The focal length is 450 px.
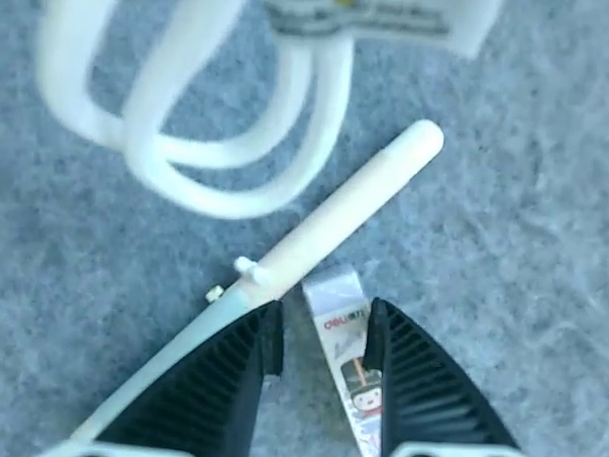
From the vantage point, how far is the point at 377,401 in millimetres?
130

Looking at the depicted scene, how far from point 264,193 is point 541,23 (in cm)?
9.6

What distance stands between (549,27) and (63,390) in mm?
183

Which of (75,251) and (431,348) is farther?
(75,251)

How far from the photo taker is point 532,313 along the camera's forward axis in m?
0.143

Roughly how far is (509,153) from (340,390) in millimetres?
87

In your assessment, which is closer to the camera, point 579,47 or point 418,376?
point 418,376

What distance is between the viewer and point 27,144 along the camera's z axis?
0.438 ft

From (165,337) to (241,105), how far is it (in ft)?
0.242

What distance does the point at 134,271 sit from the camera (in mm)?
138

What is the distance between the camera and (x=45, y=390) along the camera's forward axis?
5.58 inches

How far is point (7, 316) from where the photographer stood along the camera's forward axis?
0.139 meters

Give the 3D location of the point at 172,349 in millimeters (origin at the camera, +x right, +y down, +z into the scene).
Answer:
(-38, 35, 133)

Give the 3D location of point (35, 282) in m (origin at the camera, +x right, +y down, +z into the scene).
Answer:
(-0.080, 0.016, 0.138)

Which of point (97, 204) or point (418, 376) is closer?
point (418, 376)

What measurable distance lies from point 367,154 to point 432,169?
0.067 feet

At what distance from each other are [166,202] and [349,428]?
0.091 meters

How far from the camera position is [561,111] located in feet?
0.447

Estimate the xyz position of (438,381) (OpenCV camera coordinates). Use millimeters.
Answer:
(28, 32, 94)

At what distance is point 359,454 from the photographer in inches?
5.77

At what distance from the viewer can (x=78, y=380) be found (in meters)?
0.142
